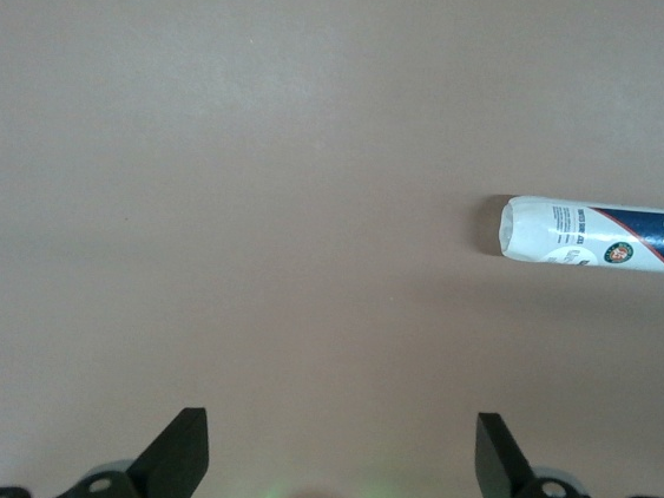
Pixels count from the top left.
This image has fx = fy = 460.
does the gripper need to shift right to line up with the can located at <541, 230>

yes

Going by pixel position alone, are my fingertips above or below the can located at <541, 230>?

below

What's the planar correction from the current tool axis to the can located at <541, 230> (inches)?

right by 7.6 inches / up by 2.8 inches

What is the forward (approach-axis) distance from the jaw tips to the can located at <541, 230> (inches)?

~13.2 inches

